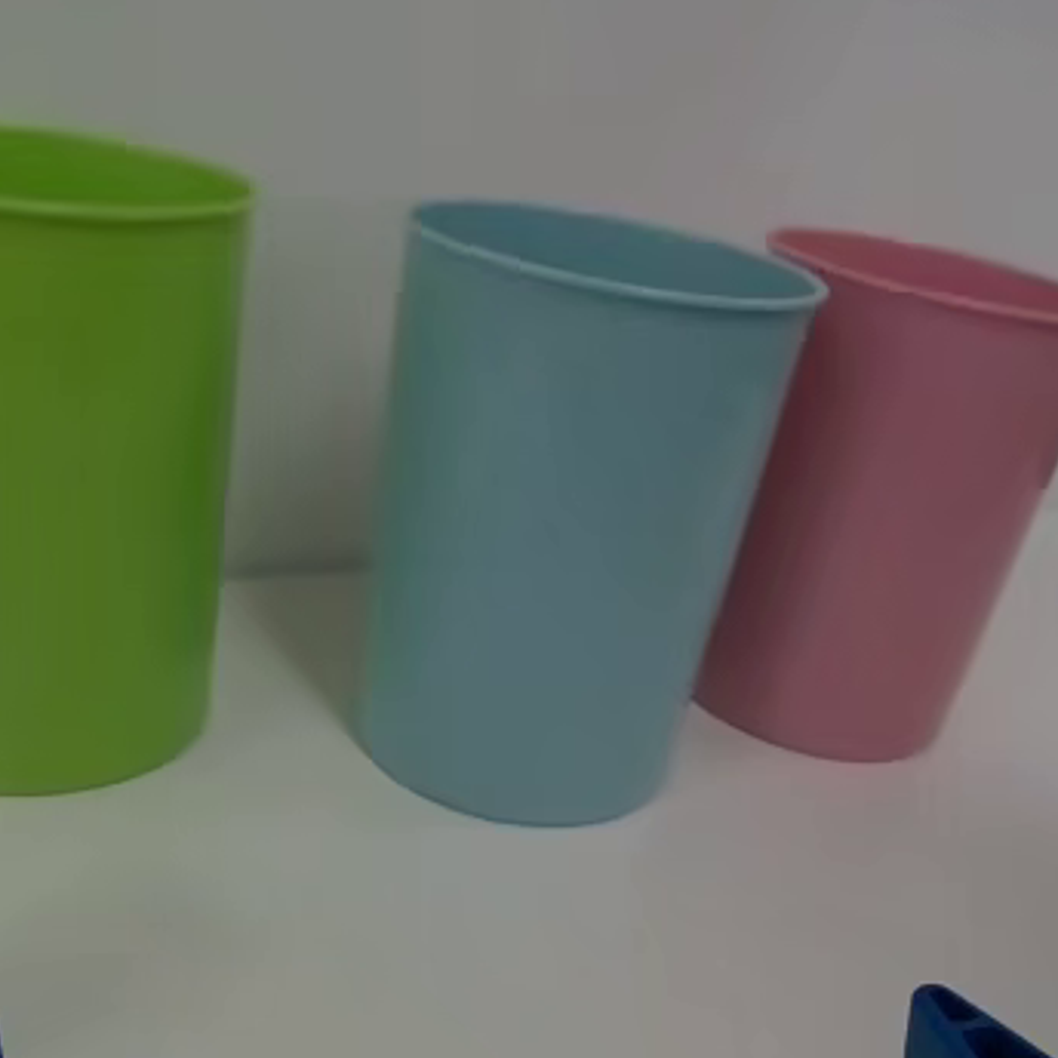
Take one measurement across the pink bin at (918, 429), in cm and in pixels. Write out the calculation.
Real size: about 26.5 cm
Opposite edges: (856, 758), (950, 254)
Size in the image = sqrt((950 - 856)^2 + (758 - 254)^2) = 513 px
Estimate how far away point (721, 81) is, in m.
0.635
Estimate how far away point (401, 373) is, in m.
0.463
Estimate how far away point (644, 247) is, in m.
0.531
